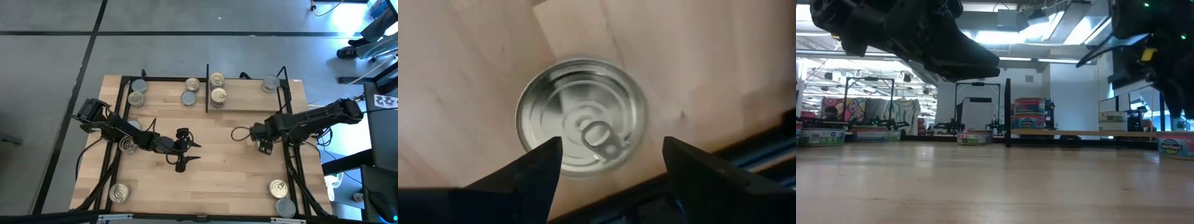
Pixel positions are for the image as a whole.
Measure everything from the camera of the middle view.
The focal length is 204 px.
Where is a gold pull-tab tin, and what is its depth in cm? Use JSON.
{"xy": [581, 115], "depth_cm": 16.3}
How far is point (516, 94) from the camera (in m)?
0.165
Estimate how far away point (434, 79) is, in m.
0.154
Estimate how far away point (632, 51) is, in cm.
16.2
